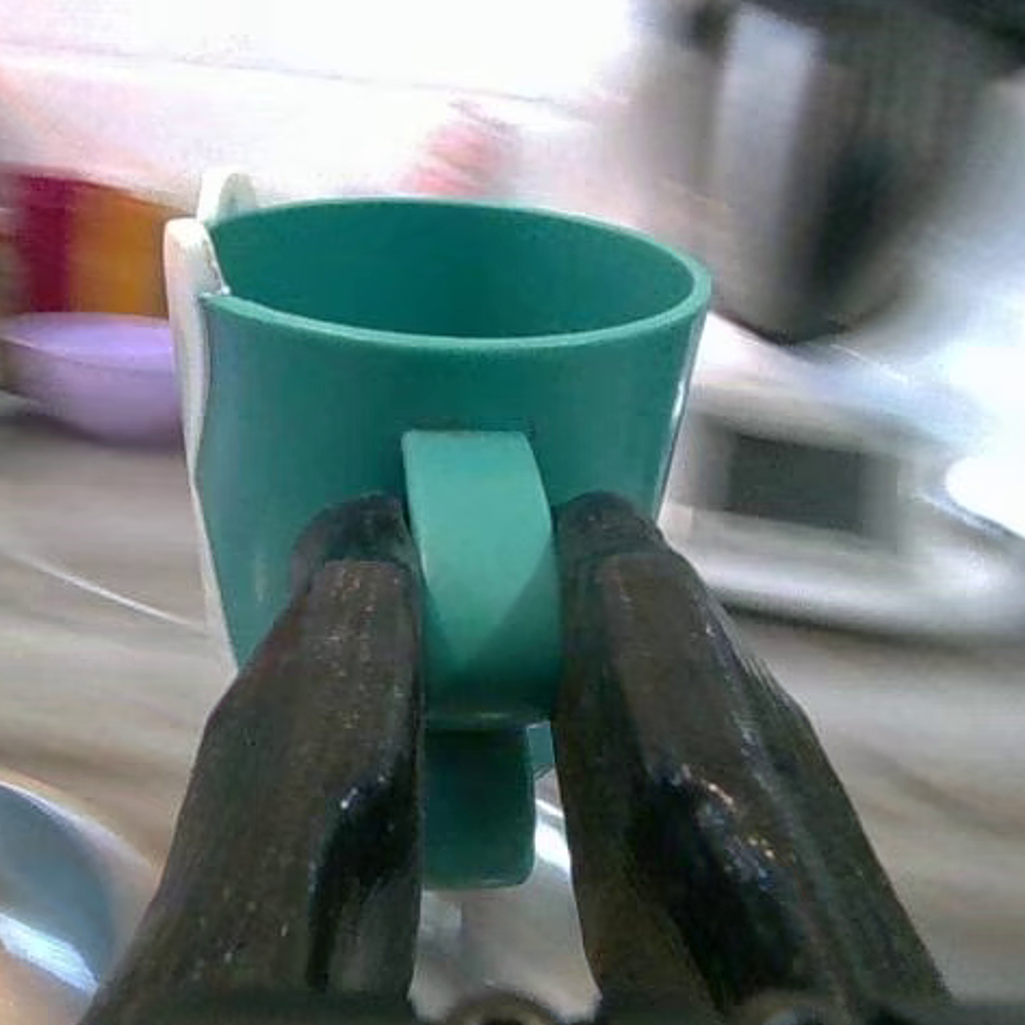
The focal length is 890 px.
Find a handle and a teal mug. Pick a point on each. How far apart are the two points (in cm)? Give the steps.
Handle: at (477, 497), depth ≈ 8.8 cm
Teal mug: at (477, 362), depth ≈ 9.3 cm
Gap across the image ≈ 1.4 cm
Depth gap = 9.3 - 8.8 = 0.5 cm
Straight-line distance = √(gap across the image² + depth gap²) = √(1.4² + 0.5²) = 1.5 cm
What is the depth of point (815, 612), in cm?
41.5
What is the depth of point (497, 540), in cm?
8.5
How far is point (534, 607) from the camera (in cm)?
8.1
